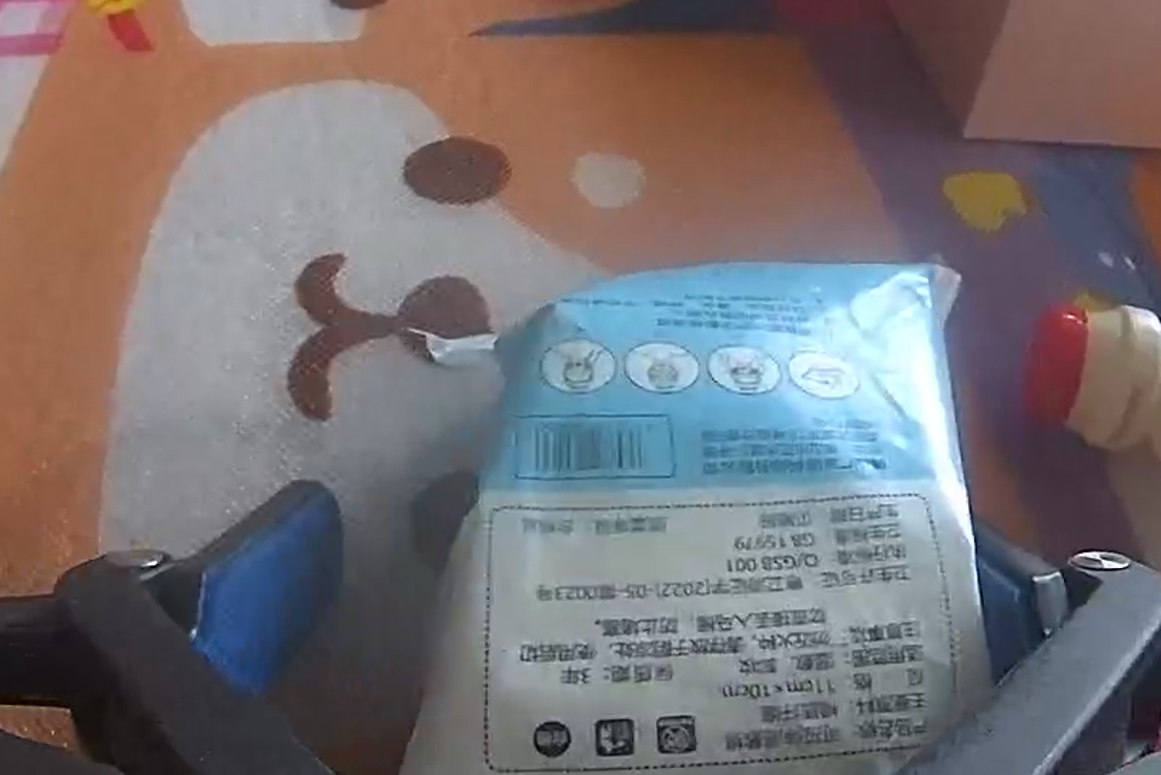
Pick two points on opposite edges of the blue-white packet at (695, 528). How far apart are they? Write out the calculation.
Physical size ≈ 5.5 cm
Endpoints: (462, 528), (970, 528)
Size in pixels = 970 - 462 = 508 px
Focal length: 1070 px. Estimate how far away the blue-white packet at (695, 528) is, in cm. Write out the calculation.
Depth = focal length * physical size / size in pixels = 1070 * 5.5 / 508 = 11.6 cm
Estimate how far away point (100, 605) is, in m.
0.087
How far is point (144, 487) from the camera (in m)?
0.163
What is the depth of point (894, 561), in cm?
10.6
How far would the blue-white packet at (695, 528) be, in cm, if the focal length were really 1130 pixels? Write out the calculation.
Depth = focal length * physical size / size in pixels = 1130 * 5.5 / 508 = 12.2 cm
